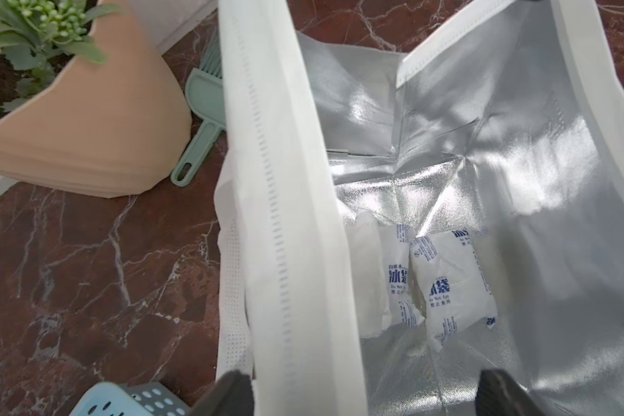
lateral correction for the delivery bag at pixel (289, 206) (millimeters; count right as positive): -25
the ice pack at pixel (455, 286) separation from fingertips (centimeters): 25.6
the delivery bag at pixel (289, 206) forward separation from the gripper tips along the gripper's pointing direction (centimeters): 3.8
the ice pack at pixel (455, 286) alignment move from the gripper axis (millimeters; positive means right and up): (88, -138)
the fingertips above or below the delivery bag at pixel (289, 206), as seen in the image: below
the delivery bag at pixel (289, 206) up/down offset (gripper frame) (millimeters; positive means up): 32
